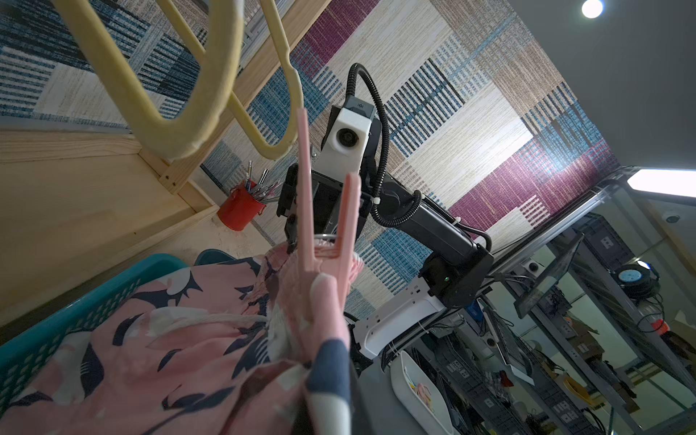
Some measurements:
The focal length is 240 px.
How far back from the lens is the surface at <456, 63>? In millimeters, please. Reply in plain English.
Answer: The surface at <456, 63> sits about 641 millimetres away.
Is the surface at <510, 190> nearer to the camera than the surface at <74, 137>, or the other way round? Reply in plain English.
Answer: The surface at <74, 137> is nearer the lens.
Distance, the surface at <74, 137> to the surface at <545, 224>? In millimeters, please. Reply in plain English.
Answer: That's roughly 1141 millimetres.
What is the distance between the surface at <510, 190> and the surface at <292, 37>, measured point to point? In millimeters, please. Reply in plain English.
Answer: Just about 684 millimetres.
The surface at <456, 63> and the surface at <599, 174>: distance? In millimeters, please. Reply in plain English.
Answer: My estimate is 496 millimetres.
the depth at the surface at <106, 131>? In millimeters, please. Reply in plain English.
Answer: The depth is 558 millimetres.
Next: the surface at <292, 37> or the surface at <599, 174>, which is closer to the camera? Reply in plain English.
Answer: The surface at <292, 37> is closer to the camera.
What's the depth to the surface at <545, 224>? In millimeters, please. Reply in plain English.
Answer: Roughly 714 millimetres from the viewpoint.
